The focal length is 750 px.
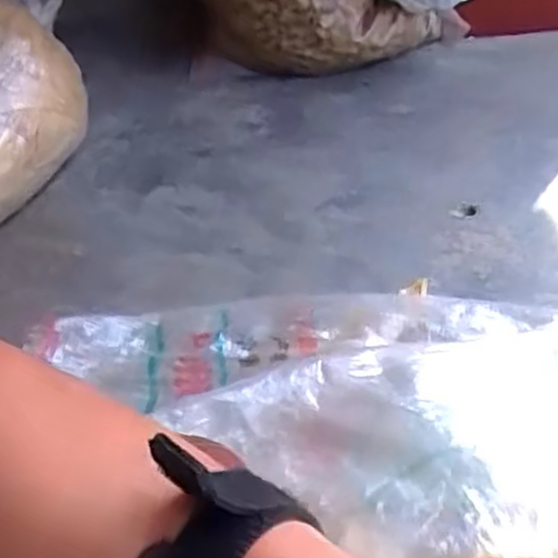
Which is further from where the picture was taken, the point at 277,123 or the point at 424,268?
the point at 277,123

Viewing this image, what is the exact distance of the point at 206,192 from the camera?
1.144 meters

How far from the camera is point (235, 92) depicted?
1.407 meters

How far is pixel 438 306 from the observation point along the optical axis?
904 mm

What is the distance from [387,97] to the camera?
1.290 meters

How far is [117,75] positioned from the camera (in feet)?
4.725

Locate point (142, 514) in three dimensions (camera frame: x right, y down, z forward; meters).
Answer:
(-0.038, 0.066, 0.223)

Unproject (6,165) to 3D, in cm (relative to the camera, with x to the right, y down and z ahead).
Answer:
(-38.3, -16.2, 107.9)

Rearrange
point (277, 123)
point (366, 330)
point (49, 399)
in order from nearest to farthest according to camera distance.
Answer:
point (49, 399), point (366, 330), point (277, 123)

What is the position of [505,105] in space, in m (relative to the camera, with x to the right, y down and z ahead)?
(0.380, -0.291, 1.218)

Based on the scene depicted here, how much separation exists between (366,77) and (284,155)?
0.231 metres

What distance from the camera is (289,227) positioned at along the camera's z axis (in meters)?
1.075

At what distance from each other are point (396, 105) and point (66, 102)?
54.0 cm

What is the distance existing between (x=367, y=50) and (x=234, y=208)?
17.69 inches

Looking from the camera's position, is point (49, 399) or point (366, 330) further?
point (366, 330)

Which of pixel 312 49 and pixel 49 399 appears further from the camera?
pixel 312 49

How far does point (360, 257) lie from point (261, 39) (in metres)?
0.520

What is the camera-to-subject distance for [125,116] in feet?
4.429

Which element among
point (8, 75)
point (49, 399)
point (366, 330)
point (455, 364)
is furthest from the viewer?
point (8, 75)

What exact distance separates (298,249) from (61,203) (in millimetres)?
408

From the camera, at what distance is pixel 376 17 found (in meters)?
1.352

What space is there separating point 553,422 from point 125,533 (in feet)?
2.288

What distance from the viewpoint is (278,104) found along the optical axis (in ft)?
4.316
